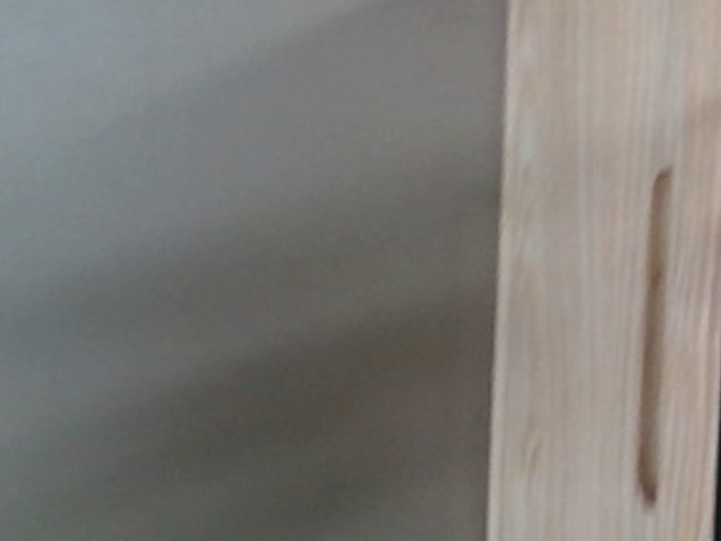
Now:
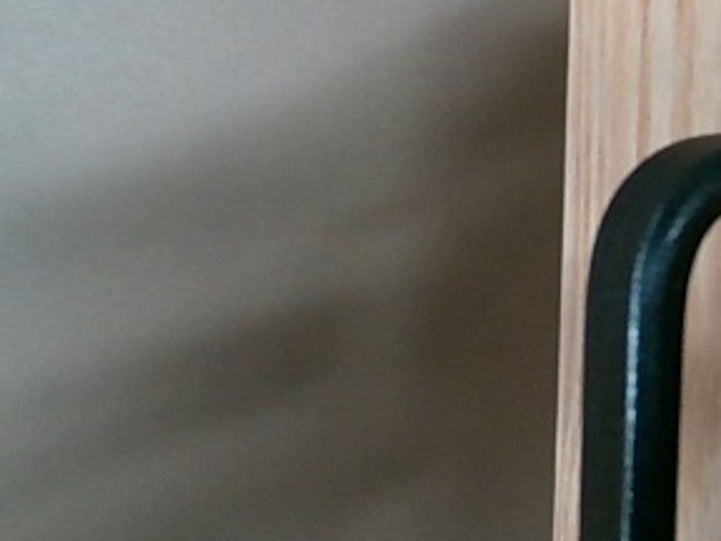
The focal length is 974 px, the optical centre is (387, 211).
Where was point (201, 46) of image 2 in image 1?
[113, 32]
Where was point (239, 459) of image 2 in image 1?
[139, 366]
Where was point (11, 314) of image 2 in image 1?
out of view
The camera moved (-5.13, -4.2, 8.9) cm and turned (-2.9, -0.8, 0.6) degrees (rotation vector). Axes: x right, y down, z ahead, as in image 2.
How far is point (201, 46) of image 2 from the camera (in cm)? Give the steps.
Same point in image 1: (113, 32)
Lens distortion: small
With the camera's turn undone = (113, 32) rotated by (2.9, 0.8, -0.6) degrees = (123, -16)
Parallax in x = 123 − 201 = -78 px
Pixels from centre = 123 − 387 = -264 px
Depth = (focal length × move right − pixels from centre × move ahead) / parallax = (974 × (-5.13) − (-264) × 8.9) / (-78) = (-4996.62 − (-2349.6)) / (-78) = -2647.02 / (-78) = 33.9 cm
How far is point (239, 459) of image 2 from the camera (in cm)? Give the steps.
Same point in image 1: (139, 366)
Lens distortion: small
With the camera's turn undone = (139, 366) rotated by (2.9, 0.8, -0.6) degrees = (156, 318)
Parallax in y = 318 − 459 = -141 px
Pixels from centre = 318 − 211 = 107 px
Depth = (focal length × move down − pixels from centre × move ahead) / parallax = (974 × (-4.2) − 107 × 8.9) / (-141) = (-4090.8 − 952.3) / (-141) = -5043.1 / (-141) = 35.8 cm
